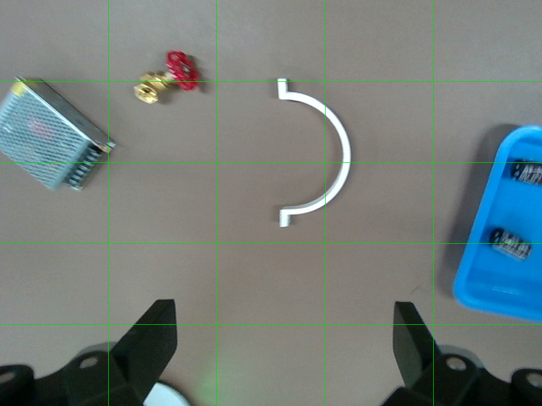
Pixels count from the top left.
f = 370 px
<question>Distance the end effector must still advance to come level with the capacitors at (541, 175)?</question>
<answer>Something like 0.310 m.</answer>
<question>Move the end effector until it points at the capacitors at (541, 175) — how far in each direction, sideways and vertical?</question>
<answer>Shift 0.309 m to the right and 0.042 m up.</answer>
